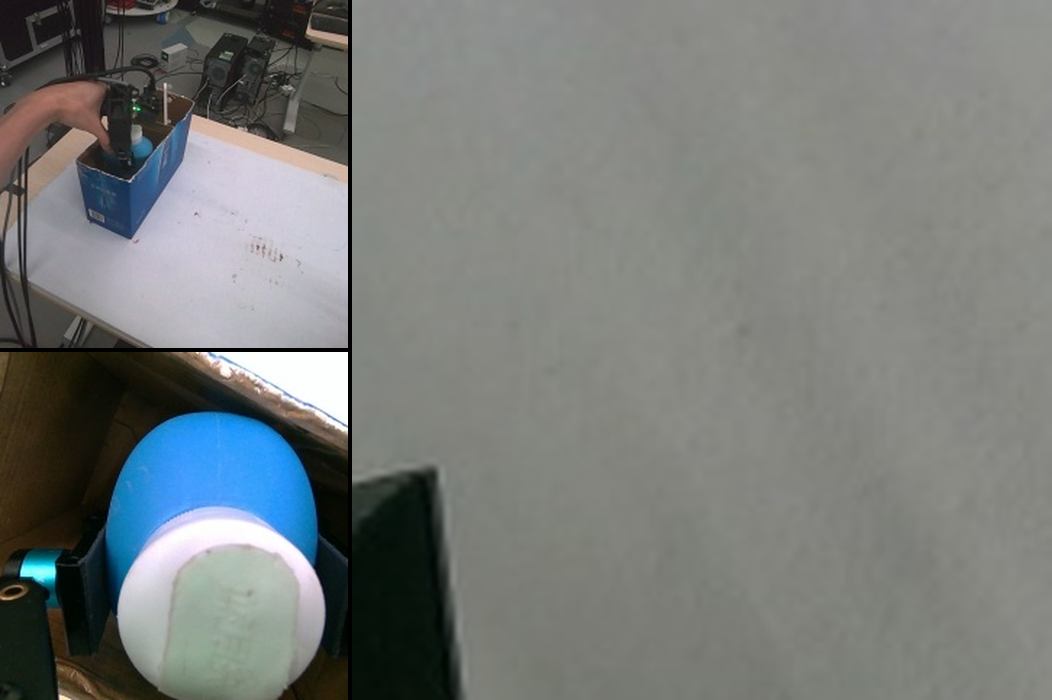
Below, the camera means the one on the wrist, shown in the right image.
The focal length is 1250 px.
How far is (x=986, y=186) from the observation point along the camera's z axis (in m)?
0.18

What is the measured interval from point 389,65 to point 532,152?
0.02 meters

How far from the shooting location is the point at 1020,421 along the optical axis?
0.582ft

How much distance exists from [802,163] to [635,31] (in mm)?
31

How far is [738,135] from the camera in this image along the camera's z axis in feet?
0.61

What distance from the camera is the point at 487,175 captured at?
183 mm

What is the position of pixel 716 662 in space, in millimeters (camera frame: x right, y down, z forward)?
(2, 43, 168)

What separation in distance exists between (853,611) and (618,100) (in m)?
0.08

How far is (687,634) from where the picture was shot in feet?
0.55

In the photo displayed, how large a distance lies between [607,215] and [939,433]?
0.187ft

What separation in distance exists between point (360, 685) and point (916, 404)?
0.11 m

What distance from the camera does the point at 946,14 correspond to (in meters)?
0.19

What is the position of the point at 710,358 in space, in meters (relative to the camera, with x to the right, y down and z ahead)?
(0.002, 0.001, 0.178)

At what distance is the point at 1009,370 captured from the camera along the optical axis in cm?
17.9

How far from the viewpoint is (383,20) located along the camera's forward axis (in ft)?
0.61

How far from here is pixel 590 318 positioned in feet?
0.59

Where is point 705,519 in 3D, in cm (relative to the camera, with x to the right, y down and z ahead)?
(0.1, 2.4, 17.3)

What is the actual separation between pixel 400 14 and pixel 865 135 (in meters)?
0.07
